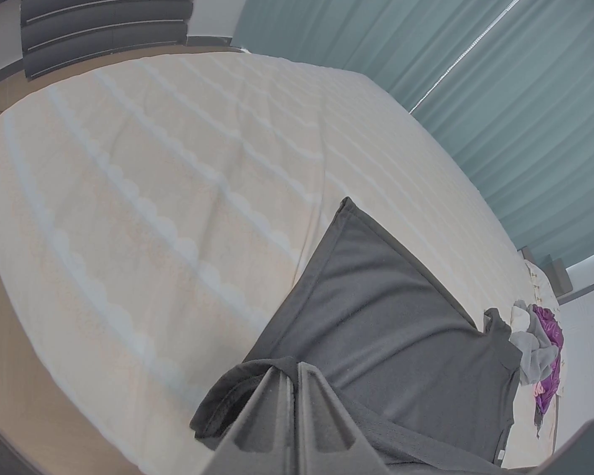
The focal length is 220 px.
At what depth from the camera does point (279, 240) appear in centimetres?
22.0

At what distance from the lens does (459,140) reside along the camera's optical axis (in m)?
1.143

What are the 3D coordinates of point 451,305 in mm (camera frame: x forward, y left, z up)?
(303, -258, -109)

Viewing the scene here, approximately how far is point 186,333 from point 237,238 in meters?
0.096

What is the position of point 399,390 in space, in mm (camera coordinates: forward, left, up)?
(186, -112, -163)

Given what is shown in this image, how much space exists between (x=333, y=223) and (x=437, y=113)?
144.3 centimetres

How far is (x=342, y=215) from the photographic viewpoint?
274 mm

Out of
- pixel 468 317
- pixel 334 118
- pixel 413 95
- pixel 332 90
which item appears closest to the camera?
pixel 468 317

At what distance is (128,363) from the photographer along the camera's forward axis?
0.112 meters

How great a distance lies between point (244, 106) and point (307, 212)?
0.217 meters

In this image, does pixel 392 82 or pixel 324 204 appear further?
pixel 392 82

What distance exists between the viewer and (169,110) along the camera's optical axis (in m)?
0.247

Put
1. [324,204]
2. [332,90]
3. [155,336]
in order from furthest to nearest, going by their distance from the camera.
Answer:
[332,90]
[324,204]
[155,336]

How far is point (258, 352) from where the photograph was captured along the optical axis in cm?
15.4

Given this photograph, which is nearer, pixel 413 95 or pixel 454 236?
pixel 454 236

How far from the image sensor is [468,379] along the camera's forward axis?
0.805 ft

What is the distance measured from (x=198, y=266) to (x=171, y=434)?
0.131 metres

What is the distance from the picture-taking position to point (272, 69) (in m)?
0.465

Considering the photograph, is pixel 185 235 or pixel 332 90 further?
pixel 332 90

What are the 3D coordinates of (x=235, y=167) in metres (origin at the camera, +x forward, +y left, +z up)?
(0.243, 0.071, 0.083)

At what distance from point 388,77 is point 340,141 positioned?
1.288m

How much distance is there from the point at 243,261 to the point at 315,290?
7.3 cm

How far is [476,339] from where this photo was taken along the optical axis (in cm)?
30.1
